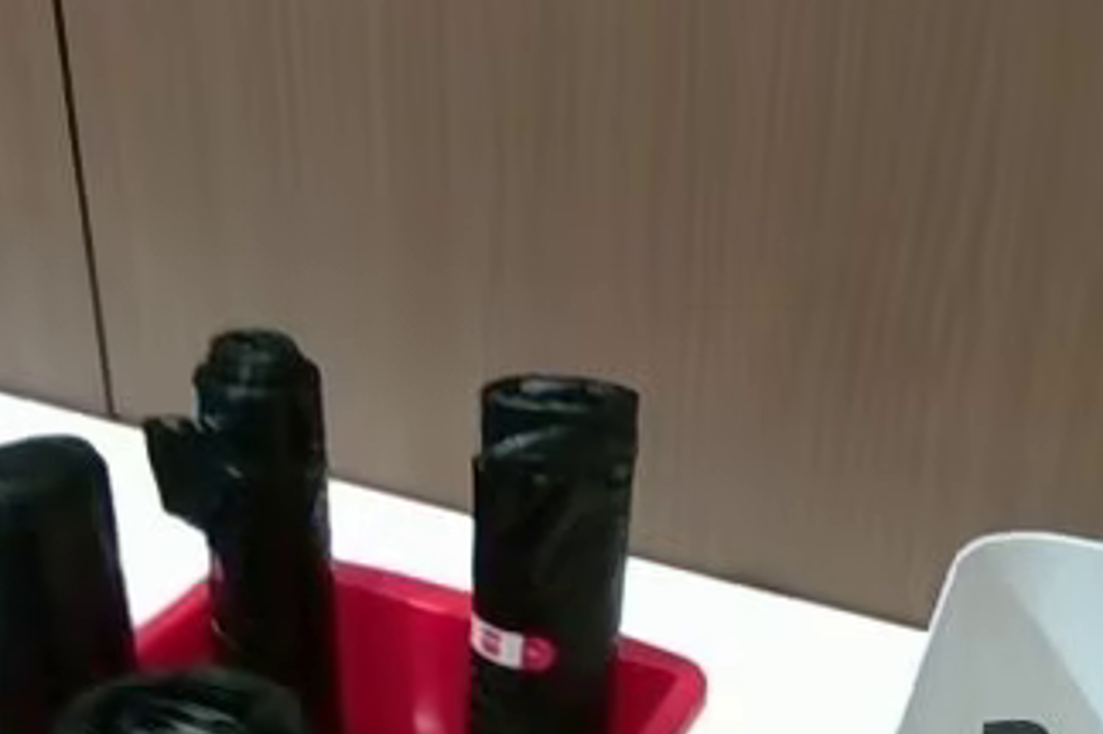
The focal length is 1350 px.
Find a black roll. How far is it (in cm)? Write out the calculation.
Position in the image: (558, 435)
Endpoints: (474, 631), (617, 644)
Span in pixels = sqrt((617 - 474)^2 + (644 - 631)^2) = 144 px
Real span: about 4.2 cm
Depth = focal length * real span / span in pixels = 1350 * 4.2 / 144 = 39.4 cm
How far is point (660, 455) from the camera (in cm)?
59.6
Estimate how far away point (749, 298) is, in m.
0.55
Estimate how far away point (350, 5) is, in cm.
57.3
